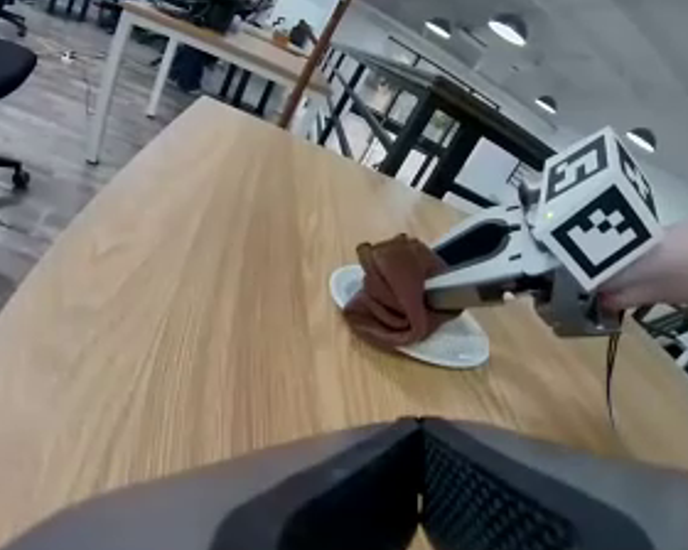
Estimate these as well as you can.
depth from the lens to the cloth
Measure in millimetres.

277 millimeters

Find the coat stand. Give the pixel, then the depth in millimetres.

I don't see any coat stand in this image.

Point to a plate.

(465, 342)

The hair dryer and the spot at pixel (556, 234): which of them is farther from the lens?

I don't see the hair dryer anywhere in the frame.

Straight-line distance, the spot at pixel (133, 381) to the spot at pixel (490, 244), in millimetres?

284 millimeters

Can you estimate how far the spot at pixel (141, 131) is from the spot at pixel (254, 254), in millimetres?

2471 millimeters

